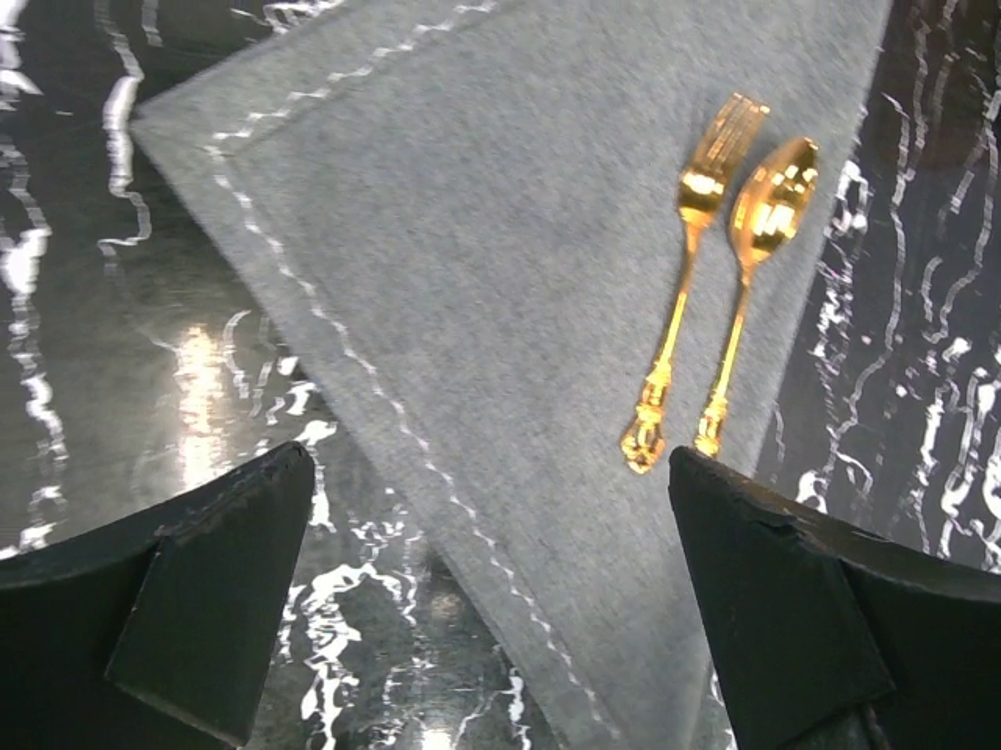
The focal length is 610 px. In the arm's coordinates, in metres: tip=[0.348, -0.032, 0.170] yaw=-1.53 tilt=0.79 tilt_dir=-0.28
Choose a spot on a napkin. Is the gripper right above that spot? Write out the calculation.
Napkin: pixel (435, 183)
Where the gripper would land: (399, 379)
Gap right in the picture ≈ 0.017 m
Gap up in the picture ≈ 0.093 m
Picture right, in the arm's axes = (cos(yaw), sin(yaw)) = (cos(-1.53), sin(-1.53)) = (0.041, -0.999)
Picture up, in the arm's axes = (-sin(yaw), cos(yaw)) = (0.999, 0.041)
Move = gap right · picture right + gap up · picture up = 0.017 · (0.041, -0.999) + 0.093 · (0.999, 0.041) = (0.094, -0.013) m
Target = tip + move = (0.348, -0.032) + (0.094, -0.013) = (0.442, -0.045) m
Distance to move = √(0.094² + (-0.013)²) = 0.095 m
Lined up (within 0.02 m)? 0.095 ≥ 0.02, so no
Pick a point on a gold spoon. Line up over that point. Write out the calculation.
Gold spoon: pixel (776, 194)
Where the gripper would land: (399, 379)
Gap right in the picture ≈ 0.194 m
Gap up in the picture ≈ 0.098 m
Picture right, in the arm's axes = (cos(yaw), sin(yaw)) = (cos(-1.53), sin(-1.53)) = (0.041, -0.999)
Picture up, in the arm's axes = (-sin(yaw), cos(yaw)) = (0.999, 0.041)
Move = gap right · picture right + gap up · picture up = 0.194 · (0.041, -0.999) + 0.098 · (0.999, 0.041) = (0.106, -0.190) m
Target = tip + move = (0.348, -0.032) + (0.106, -0.190) = (0.454, -0.222) m
Distance to move = √(0.106² + (-0.190)²) = 0.218 m
Lined up to begin with (within 0.02 m)? 0.218 ≥ 0.02, so no
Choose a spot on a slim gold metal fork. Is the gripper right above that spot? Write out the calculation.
Slim gold metal fork: pixel (721, 149)
Where the gripper would land: (399, 379)
Gap right in the picture ≈ 0.171 m
Gap up in the picture ≈ 0.122 m
Picture right, in the arm's axes = (cos(yaw), sin(yaw)) = (cos(-1.53), sin(-1.53)) = (0.041, -0.999)
Picture up, in the arm's axes = (-sin(yaw), cos(yaw)) = (0.999, 0.041)
Move = gap right · picture right + gap up · picture up = 0.171 · (0.041, -0.999) + 0.122 · (0.999, 0.041) = (0.129, -0.166) m
Target = tip + move = (0.348, -0.032) + (0.129, -0.166) = (0.477, -0.198) m
Distance to move = √(0.129² + (-0.166)²) = 0.210 m
Lined up (within 0.02 m)? 0.210 ≥ 0.02, so no
